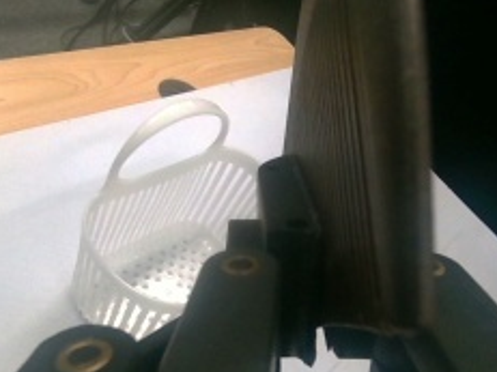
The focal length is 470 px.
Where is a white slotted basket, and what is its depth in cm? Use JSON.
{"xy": [160, 213], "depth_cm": 33.5}
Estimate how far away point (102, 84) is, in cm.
45.8
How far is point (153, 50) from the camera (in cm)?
52.8
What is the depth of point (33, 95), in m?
0.411
